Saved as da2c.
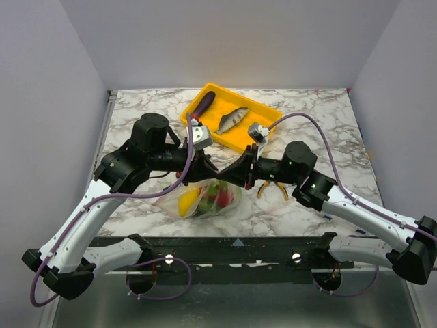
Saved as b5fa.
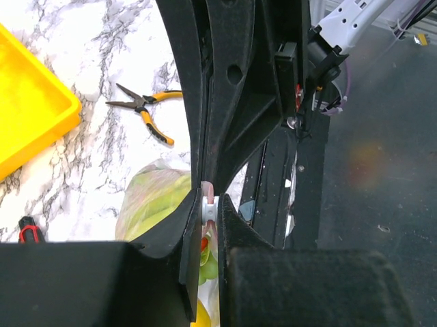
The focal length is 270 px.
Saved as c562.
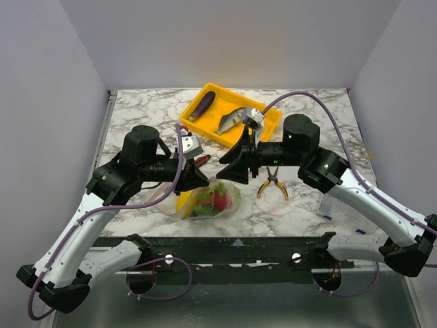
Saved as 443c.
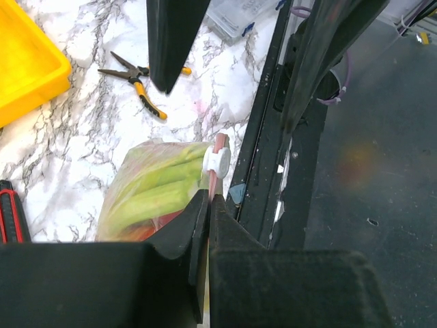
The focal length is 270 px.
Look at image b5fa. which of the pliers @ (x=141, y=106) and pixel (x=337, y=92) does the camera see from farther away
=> Pixel (x=337, y=92)
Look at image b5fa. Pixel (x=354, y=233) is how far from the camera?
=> 19.7in
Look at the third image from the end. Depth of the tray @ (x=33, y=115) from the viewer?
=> 18.3in
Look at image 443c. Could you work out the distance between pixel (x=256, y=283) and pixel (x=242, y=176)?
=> 17.8in
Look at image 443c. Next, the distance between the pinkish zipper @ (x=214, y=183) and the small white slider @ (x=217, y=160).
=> 0.5in
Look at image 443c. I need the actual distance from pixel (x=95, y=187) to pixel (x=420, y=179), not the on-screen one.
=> 25.2in
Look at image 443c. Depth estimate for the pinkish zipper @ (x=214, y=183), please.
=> 5.6in
